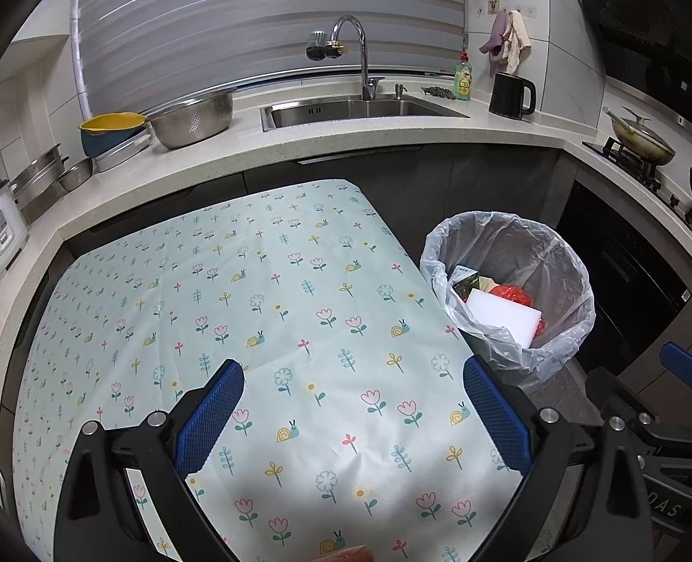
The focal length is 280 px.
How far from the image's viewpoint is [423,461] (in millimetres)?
170

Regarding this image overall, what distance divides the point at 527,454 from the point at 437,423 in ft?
0.50

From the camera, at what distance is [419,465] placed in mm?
167

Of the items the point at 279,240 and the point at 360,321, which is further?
the point at 279,240

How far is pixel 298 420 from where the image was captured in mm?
200

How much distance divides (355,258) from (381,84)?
95.8 centimetres

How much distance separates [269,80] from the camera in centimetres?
83.9

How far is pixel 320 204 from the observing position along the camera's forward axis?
0.42m

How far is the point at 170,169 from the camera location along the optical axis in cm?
45.9

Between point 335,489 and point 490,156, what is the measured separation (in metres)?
0.81

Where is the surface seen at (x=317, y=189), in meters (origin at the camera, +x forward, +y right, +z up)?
(0.463, -0.050, 0.158)

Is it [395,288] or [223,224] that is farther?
[223,224]

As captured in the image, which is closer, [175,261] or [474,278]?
[175,261]

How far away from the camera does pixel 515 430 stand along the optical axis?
64 mm

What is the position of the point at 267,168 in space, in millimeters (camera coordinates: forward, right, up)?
(514, -160, 226)

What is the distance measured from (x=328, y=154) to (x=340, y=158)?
3.0cm

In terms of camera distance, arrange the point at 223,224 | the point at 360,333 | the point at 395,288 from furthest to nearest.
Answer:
the point at 223,224, the point at 395,288, the point at 360,333

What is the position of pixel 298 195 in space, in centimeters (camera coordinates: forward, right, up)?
(45.2, -8.1, 14.5)

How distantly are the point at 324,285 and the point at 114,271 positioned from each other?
0.38 m

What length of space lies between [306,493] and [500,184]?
888 mm

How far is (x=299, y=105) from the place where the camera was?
2.759 feet

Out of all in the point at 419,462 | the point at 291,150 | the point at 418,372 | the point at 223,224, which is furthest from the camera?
the point at 291,150

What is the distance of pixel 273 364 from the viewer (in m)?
0.24
